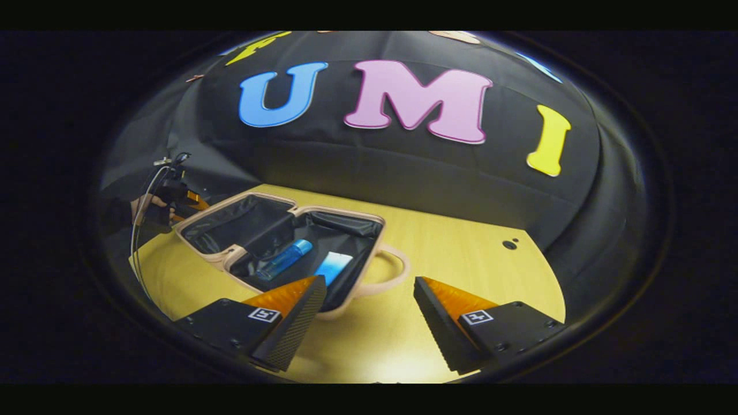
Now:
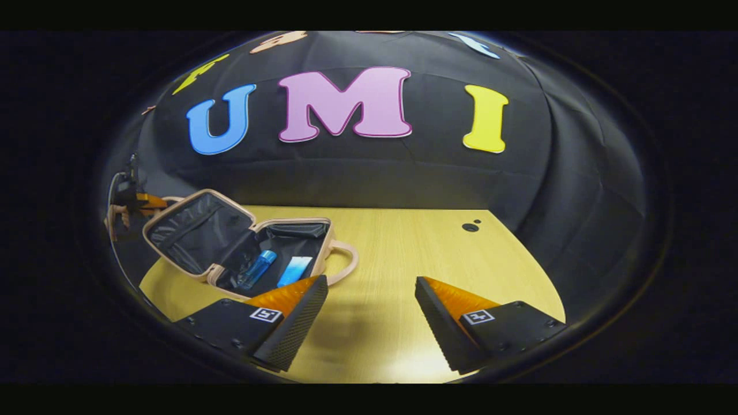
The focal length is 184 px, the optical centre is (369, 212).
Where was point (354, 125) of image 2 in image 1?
[430, 122]
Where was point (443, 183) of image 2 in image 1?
[498, 198]
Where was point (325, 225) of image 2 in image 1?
[376, 223]
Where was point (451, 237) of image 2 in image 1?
[492, 252]
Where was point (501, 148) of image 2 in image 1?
[557, 173]
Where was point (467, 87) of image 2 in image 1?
[539, 107]
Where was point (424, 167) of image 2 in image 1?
[486, 179]
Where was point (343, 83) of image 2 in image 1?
[425, 79]
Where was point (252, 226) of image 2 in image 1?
[293, 209]
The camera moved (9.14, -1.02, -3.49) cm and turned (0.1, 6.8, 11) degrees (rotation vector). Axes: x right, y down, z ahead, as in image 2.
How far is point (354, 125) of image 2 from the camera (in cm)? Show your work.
In image 1: (430, 122)
Lens distortion: too large to triangulate
Estimated depth ~ 44.0 cm
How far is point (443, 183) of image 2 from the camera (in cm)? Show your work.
In image 1: (498, 198)
Lens distortion: too large to triangulate
Estimated depth ~ 55.3 cm
